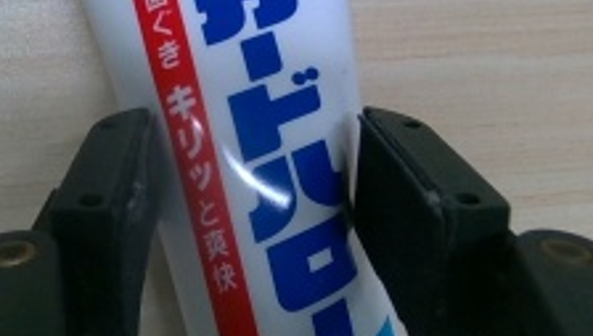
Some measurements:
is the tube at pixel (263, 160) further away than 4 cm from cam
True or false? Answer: true
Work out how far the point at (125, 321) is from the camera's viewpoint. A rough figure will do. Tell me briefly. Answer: The point at (125, 321) sits about 7 cm away.
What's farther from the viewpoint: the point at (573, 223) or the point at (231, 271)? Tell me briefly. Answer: The point at (573, 223), by depth.
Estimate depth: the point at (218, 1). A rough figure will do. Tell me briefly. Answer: I'd say 9 cm.
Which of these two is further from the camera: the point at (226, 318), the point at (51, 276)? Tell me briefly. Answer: The more distant is the point at (226, 318).
